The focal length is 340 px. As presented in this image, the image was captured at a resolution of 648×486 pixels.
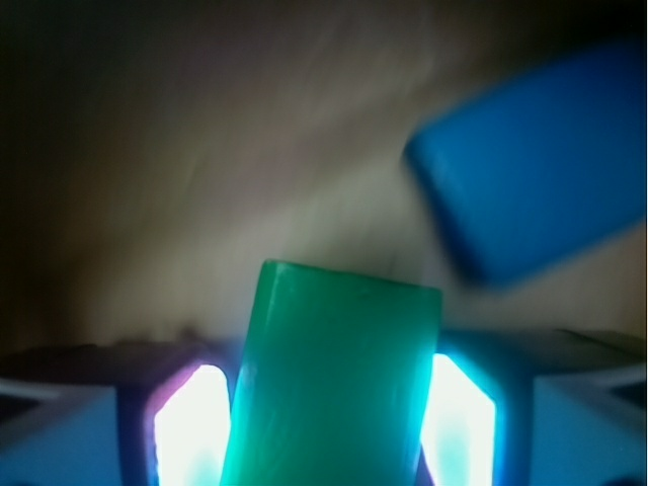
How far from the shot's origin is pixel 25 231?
0.108 m

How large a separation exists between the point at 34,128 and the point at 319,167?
102 mm

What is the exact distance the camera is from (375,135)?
0.322 feet

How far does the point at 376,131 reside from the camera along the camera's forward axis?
9.8cm

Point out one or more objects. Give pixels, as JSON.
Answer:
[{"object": "green block", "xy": [334, 376]}, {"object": "blue block", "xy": [538, 209]}]

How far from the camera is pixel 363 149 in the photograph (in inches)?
3.87

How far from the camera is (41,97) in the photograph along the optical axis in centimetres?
10.9

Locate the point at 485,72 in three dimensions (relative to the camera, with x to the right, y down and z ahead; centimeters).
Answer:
(5.3, -5.3, 9.6)

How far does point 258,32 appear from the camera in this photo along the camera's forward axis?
102 mm

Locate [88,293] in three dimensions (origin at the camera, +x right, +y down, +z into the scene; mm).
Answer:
(-71, 15, 105)

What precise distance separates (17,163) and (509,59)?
0.167 m

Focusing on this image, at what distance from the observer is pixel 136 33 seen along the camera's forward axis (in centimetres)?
10.7

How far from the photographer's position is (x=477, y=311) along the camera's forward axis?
0.307ft
